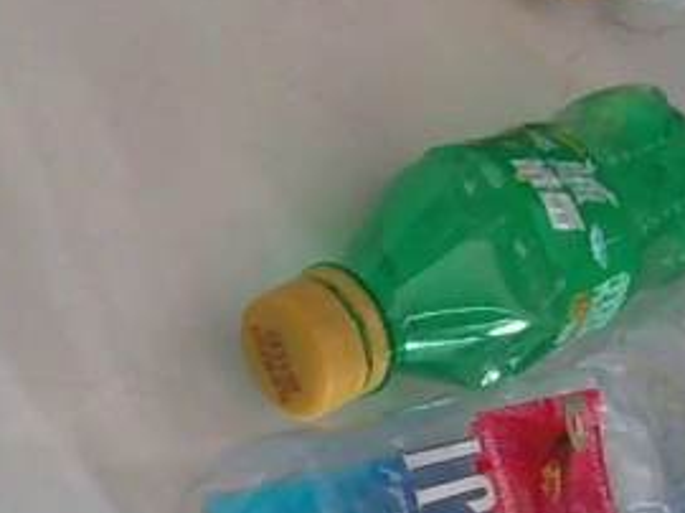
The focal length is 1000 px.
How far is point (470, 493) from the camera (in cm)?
20.7
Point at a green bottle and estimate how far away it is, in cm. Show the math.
Position in the image: (503, 250)
Edge pixels: (435, 148), (542, 356)
Apparent size = √((542 - 435)² + (356 - 148)²) = 234 px
True size ≈ 5.7 cm
Distance = focal length · true size / apparent size = 1000 · 5.7 / 234 = 24.4 cm
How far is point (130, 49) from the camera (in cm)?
24.8
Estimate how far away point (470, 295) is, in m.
0.230
